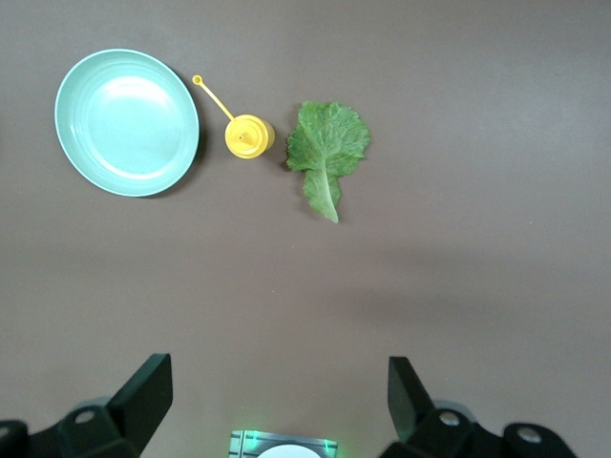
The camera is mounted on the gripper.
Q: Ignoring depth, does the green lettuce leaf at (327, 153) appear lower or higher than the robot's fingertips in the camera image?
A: Higher
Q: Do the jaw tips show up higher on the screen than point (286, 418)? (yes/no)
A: Yes
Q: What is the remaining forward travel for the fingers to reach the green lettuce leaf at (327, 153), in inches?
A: 15.0
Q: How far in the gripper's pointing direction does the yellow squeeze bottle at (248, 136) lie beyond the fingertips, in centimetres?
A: 24.9
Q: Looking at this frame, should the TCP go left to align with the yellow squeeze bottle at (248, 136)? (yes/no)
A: Yes
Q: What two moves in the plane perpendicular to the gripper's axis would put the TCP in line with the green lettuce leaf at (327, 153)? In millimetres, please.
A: 43 to the right, 127 up
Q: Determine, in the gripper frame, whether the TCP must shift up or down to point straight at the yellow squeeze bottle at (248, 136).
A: up
